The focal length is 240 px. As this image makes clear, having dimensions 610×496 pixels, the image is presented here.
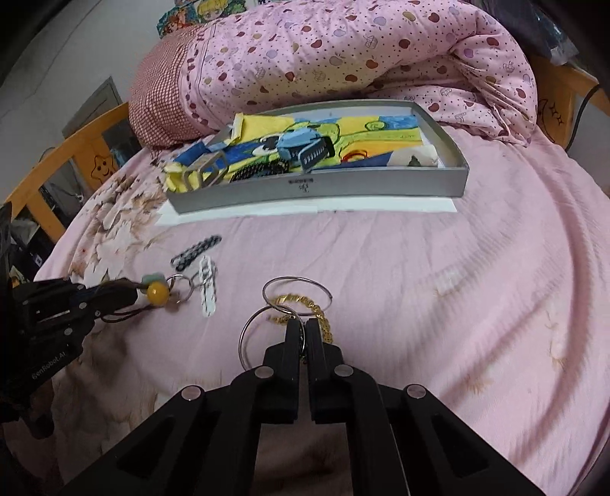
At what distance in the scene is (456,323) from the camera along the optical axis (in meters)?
0.115

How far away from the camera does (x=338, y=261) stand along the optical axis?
0.173 meters

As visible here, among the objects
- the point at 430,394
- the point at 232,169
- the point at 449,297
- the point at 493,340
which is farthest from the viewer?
the point at 232,169

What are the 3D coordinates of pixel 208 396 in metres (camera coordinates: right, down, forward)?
(-0.032, 0.046, 0.068)

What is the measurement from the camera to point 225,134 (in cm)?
37.2

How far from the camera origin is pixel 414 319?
12.8 centimetres

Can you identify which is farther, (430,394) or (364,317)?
(364,317)

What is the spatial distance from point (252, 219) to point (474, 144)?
1.067 feet

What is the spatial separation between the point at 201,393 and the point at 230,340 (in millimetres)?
87

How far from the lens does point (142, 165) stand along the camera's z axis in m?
0.478

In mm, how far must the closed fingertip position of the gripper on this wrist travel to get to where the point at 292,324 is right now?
21

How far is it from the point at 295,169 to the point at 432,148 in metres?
0.148

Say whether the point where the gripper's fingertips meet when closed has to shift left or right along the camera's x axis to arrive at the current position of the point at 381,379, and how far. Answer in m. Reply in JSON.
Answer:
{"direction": "right", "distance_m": 0.043}

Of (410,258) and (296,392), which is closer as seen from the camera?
(296,392)

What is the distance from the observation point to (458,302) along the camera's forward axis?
0.123 metres

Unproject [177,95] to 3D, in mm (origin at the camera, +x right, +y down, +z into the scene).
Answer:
(-267, -368, 353)

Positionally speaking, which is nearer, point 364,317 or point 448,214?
point 364,317

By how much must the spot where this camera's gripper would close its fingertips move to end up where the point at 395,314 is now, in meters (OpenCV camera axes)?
(0.057, -0.006, 0.006)

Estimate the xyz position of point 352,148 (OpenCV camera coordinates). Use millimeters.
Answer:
(68, -154, 278)

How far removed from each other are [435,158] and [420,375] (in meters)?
0.168

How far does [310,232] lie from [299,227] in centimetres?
1.4

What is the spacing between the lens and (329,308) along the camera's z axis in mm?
150

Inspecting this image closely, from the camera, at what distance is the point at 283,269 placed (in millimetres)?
180

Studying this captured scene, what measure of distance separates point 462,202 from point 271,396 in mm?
222

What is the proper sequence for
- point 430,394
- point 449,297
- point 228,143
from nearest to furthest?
point 430,394
point 449,297
point 228,143

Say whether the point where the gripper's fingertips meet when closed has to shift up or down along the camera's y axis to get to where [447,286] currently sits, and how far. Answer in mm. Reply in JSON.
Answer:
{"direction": "up", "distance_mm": 23}

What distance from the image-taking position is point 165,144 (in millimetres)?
474
